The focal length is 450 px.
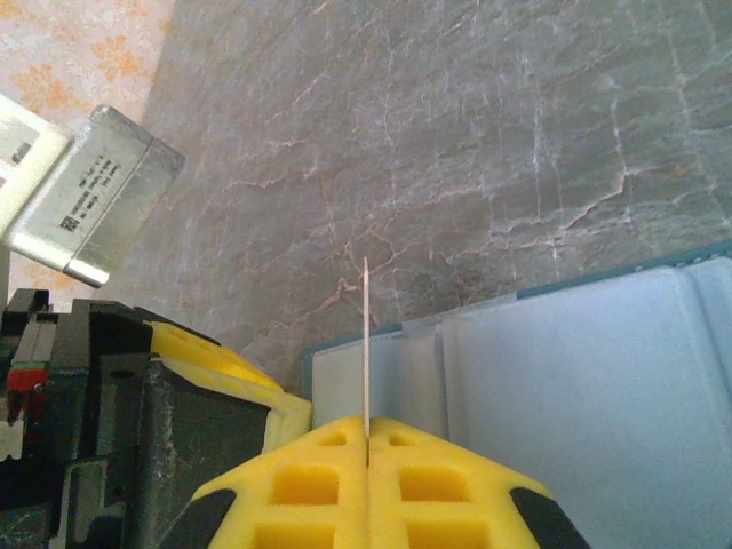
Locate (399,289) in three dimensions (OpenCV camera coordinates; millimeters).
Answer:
(10, 7, 155)

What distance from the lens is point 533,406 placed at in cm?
11.2

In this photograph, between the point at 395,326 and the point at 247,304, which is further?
the point at 247,304

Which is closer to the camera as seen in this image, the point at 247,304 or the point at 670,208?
the point at 670,208

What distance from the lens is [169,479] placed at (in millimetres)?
122

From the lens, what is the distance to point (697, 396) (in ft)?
0.290

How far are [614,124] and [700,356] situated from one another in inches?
2.33

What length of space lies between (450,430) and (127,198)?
0.361ft

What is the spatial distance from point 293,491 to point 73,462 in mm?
74

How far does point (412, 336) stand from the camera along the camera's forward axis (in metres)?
0.146

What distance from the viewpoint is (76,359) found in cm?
11.6

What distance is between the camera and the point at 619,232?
10.6cm

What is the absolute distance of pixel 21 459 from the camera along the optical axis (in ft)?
0.339

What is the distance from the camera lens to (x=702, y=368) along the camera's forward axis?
89 millimetres

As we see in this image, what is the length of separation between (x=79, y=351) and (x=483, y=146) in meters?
0.132

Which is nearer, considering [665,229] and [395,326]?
[665,229]

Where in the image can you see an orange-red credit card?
[366, 332]

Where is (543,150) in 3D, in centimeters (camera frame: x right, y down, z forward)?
(4.9, -3.4, 12.6)
